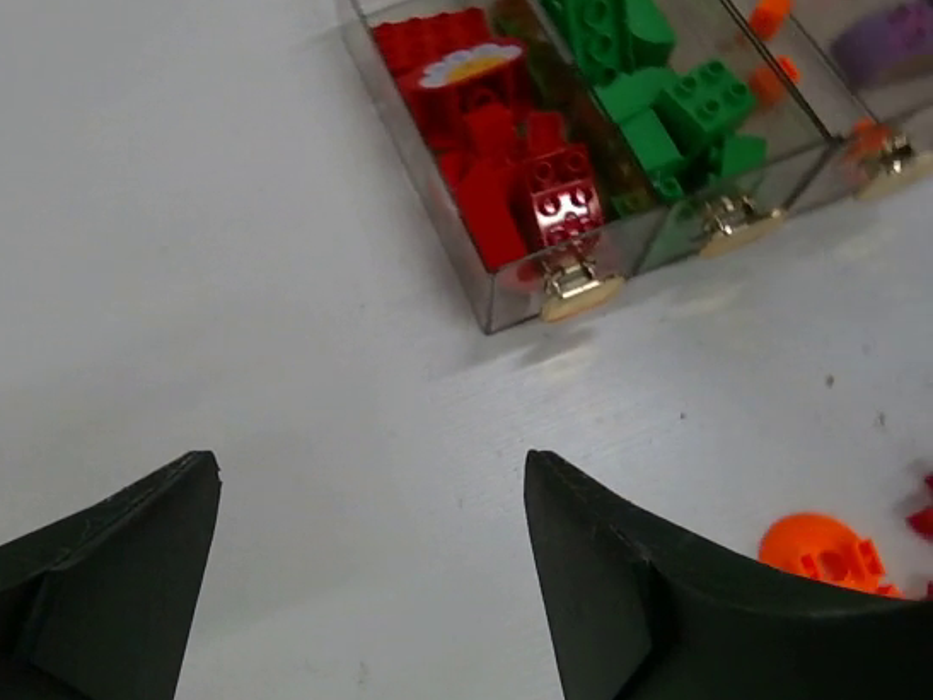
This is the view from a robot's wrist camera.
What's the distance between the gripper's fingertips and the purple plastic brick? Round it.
approx. 38 centimetres
